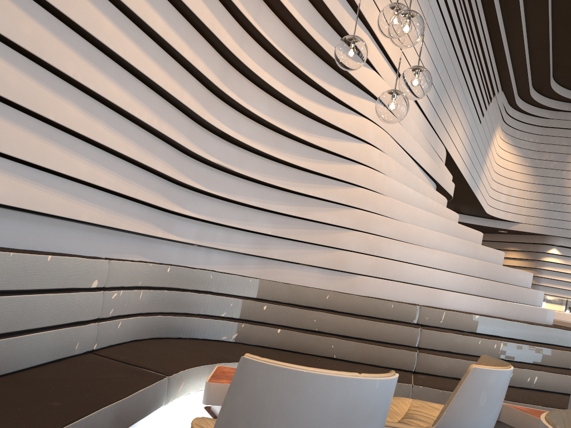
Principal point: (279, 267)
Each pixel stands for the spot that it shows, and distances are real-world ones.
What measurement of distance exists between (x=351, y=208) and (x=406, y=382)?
4.78 ft

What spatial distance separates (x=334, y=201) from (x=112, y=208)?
1.93 meters

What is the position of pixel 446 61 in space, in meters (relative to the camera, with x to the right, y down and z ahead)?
(1.90, -2.35, 5.61)

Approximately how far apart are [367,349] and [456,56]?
13.8 ft

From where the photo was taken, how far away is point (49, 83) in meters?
1.88

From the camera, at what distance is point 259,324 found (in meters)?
3.89

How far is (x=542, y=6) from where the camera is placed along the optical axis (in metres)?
7.45

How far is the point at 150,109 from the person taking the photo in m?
2.47

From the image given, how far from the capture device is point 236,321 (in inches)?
152

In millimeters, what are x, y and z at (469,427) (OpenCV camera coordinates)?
(849, 718, 2196)

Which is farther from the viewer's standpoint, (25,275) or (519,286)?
(519,286)

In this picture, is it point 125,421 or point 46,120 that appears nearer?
point 46,120

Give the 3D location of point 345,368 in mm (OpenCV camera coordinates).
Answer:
(486, 752, 3641)

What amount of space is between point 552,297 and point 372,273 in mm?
9463

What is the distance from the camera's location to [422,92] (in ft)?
8.17

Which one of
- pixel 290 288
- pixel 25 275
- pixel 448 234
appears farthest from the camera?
pixel 448 234

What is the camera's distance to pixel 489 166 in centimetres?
968

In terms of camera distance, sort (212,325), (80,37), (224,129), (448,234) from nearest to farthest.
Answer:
1. (80,37)
2. (224,129)
3. (212,325)
4. (448,234)

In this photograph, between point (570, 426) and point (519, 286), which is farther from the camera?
point (519, 286)

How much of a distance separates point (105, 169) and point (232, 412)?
4.75 ft

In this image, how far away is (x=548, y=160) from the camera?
10750 millimetres

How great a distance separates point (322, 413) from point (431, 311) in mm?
3104

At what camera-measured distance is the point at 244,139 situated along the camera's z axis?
328 cm
